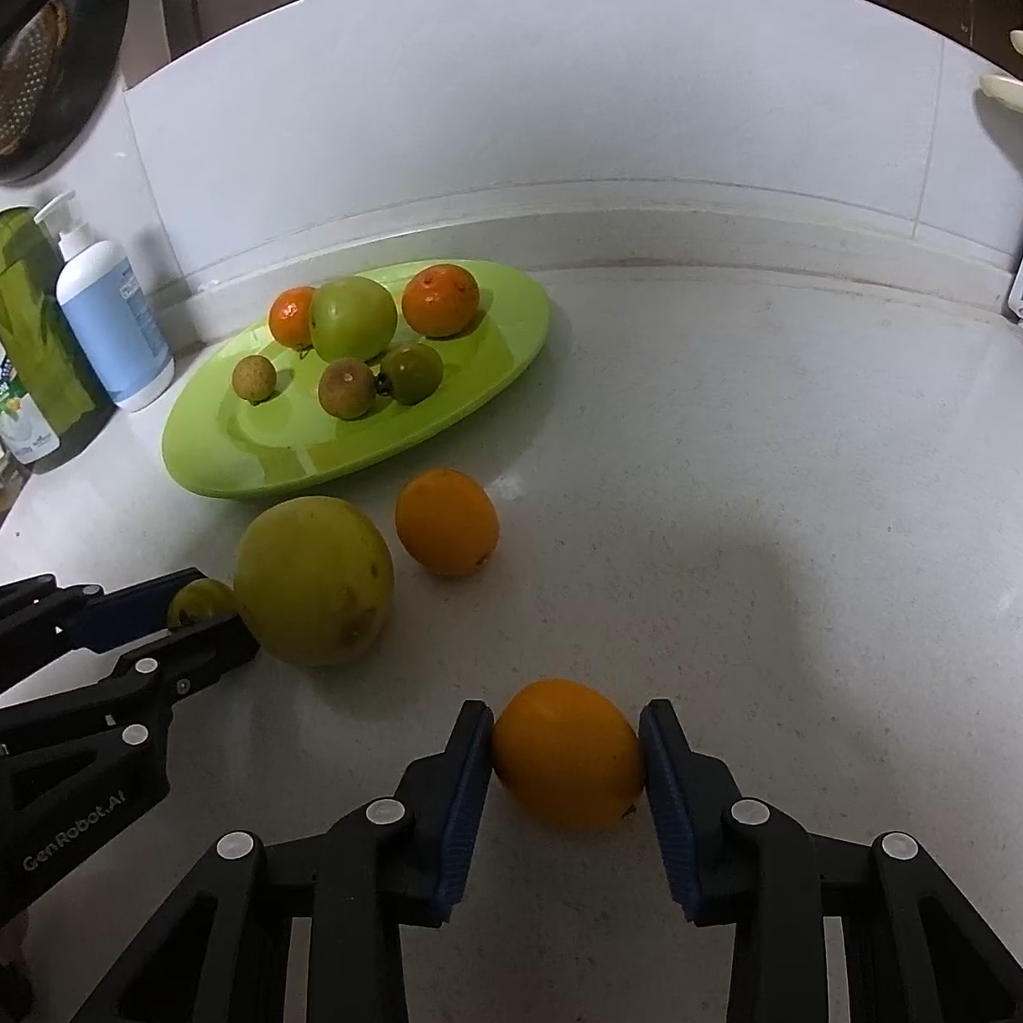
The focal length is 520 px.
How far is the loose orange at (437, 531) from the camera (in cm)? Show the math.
Actual span ~ 3.1 cm
Endpoints: (412, 557), (482, 487)
Span in pixels = sqrt((482 - 412)**2 + (557 - 487)**2) = 99 px
Distance = focal length * actual span / span in pixels = 520 * 3.1 / 99 = 16.3 cm
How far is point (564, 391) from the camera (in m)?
0.228
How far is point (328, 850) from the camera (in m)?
0.065
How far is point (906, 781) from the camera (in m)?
0.119
